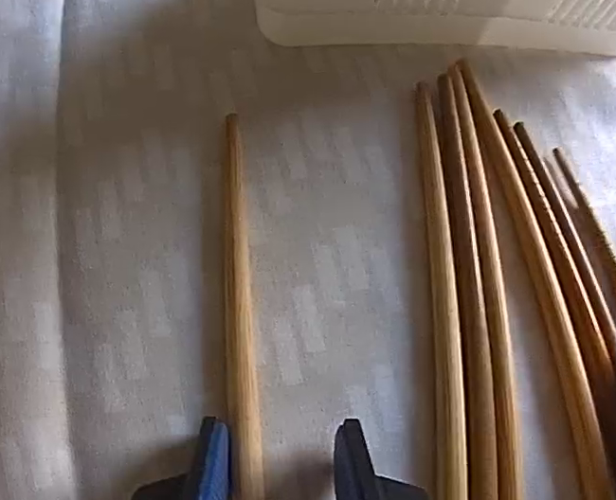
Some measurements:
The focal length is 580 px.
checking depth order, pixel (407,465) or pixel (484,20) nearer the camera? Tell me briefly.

Looks like pixel (407,465).

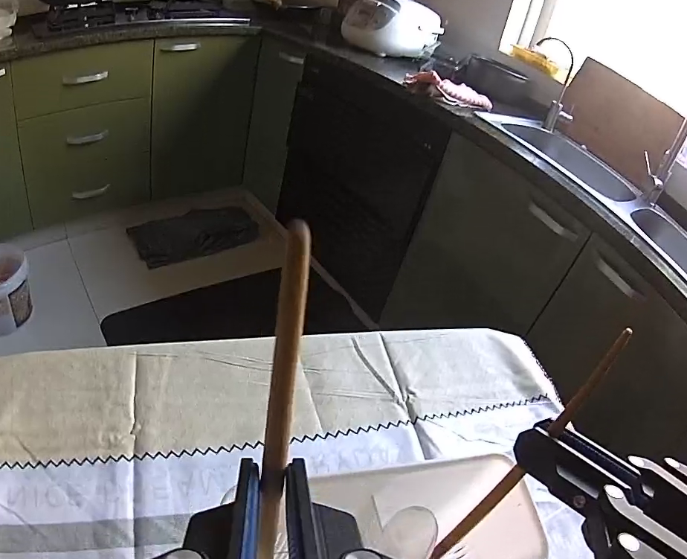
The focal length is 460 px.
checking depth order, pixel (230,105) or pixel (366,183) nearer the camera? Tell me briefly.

Looks like pixel (366,183).

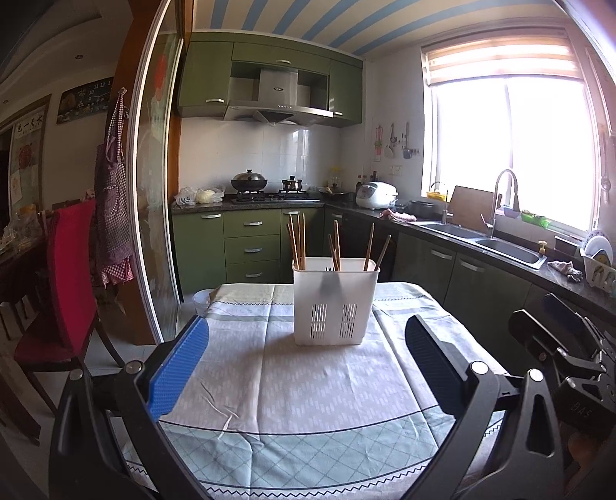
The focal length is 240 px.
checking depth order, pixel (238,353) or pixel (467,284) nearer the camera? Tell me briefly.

Looks like pixel (238,353).

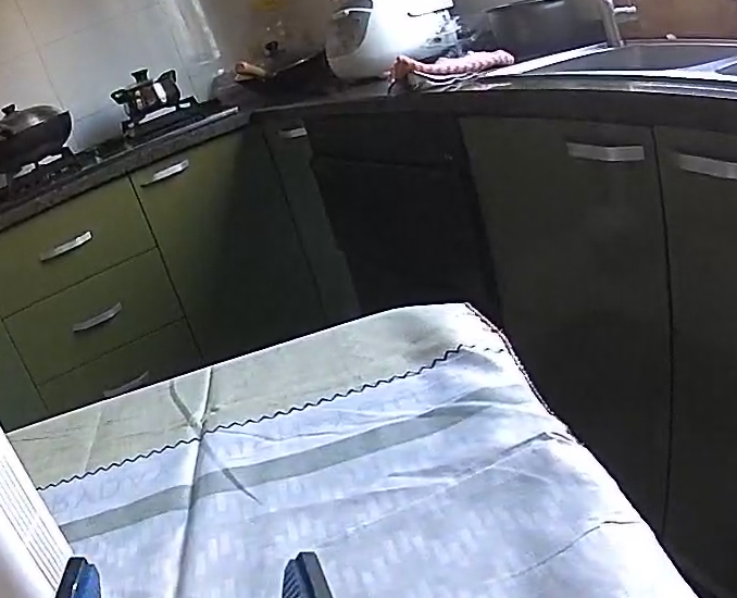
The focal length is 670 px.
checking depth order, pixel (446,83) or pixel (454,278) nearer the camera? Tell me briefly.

Looks like pixel (446,83).

